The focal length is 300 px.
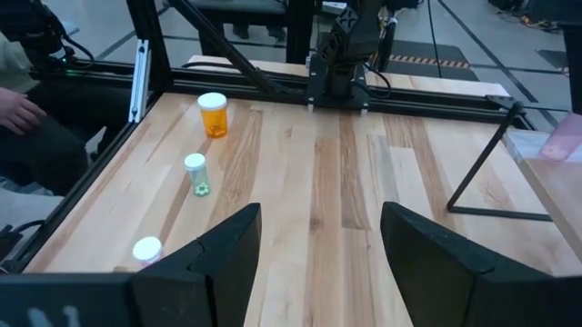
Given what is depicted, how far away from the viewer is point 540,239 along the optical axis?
402mm

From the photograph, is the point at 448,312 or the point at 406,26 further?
the point at 406,26

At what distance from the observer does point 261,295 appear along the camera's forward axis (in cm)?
32.6

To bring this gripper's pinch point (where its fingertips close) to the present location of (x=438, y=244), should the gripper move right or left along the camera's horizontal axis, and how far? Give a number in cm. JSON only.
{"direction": "right", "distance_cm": 2.4}

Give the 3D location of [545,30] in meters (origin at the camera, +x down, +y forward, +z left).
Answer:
(-1.661, 3.607, -3.095)

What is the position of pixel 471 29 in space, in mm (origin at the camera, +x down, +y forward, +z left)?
(-1616, 3486, -2110)

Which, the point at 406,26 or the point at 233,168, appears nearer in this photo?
the point at 233,168

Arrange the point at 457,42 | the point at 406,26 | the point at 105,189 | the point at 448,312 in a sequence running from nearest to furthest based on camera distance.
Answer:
the point at 448,312 → the point at 105,189 → the point at 457,42 → the point at 406,26

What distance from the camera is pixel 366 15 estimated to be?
0.47 meters

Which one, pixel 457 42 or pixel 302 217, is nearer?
pixel 302 217

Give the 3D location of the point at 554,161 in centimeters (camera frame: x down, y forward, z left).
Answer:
(-0.3, 28.9, -25.7)

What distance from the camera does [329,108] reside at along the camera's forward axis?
1.981ft

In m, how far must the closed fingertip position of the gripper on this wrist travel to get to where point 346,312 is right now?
0.26

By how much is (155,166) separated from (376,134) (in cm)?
38.7

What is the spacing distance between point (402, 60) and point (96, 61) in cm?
262.9

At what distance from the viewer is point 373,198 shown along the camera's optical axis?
0.44 m

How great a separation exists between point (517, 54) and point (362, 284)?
12.195 feet

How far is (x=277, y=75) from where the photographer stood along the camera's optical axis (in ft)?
2.18

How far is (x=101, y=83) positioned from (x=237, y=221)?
68.0 centimetres

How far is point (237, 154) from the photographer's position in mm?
489

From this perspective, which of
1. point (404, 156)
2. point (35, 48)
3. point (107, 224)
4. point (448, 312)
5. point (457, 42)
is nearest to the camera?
point (448, 312)

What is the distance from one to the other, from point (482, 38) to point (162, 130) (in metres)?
3.87

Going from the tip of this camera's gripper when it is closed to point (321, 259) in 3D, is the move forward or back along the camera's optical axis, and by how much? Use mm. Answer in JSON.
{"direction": "forward", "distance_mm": 253}

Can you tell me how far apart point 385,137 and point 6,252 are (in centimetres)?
55.5

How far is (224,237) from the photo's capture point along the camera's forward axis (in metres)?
0.07

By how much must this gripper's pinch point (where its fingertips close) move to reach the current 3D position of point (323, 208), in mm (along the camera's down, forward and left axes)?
(44, 310, -29)

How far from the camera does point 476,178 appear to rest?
482 millimetres
